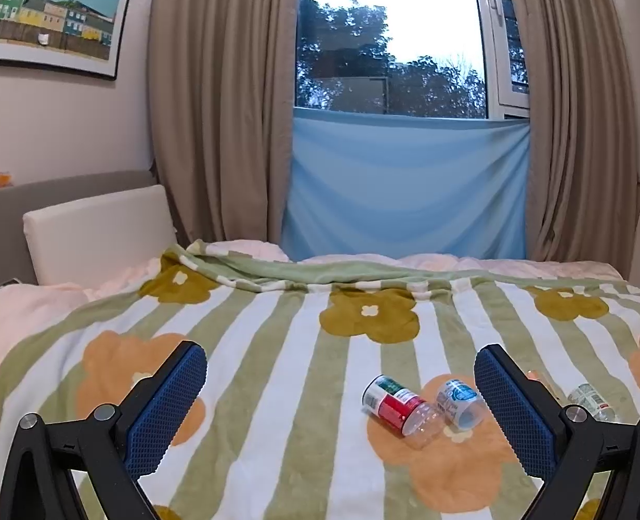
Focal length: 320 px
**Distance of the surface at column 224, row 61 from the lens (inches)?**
41.9 inches

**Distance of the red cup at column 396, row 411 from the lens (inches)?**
16.4 inches

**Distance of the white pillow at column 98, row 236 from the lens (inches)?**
34.5 inches

